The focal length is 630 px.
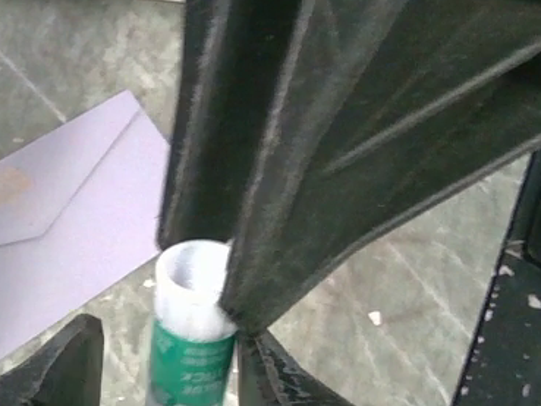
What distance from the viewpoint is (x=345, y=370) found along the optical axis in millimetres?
430

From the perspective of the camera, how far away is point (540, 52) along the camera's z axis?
0.126 m

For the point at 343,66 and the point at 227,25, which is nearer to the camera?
the point at 343,66

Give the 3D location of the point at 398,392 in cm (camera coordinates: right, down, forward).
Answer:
(8.6, 13.0, 43.6)

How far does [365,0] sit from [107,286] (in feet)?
1.101

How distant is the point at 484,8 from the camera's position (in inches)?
4.67

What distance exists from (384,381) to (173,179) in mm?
344

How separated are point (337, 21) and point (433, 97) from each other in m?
0.026

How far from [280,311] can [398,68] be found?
51 millimetres

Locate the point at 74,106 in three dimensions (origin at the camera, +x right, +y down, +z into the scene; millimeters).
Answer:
(-138, -68, 436)

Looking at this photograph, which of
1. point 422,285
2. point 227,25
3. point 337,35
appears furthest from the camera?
point 422,285

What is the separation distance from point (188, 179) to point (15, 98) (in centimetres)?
34.3

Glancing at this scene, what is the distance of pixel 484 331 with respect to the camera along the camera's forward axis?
1.550 feet

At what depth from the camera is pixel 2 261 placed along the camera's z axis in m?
0.381

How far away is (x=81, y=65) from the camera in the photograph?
45.0cm

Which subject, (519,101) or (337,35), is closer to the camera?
(337,35)

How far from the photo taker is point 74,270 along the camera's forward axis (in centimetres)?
39.4

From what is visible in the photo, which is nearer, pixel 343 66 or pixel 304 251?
pixel 343 66

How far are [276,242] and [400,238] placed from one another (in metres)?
0.379

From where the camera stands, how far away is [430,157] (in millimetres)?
132

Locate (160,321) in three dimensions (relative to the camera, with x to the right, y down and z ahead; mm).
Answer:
(-23, 25, 130)

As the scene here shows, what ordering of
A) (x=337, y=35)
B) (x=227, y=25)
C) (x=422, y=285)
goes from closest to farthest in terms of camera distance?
(x=337, y=35) < (x=227, y=25) < (x=422, y=285)

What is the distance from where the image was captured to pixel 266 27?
12.4cm
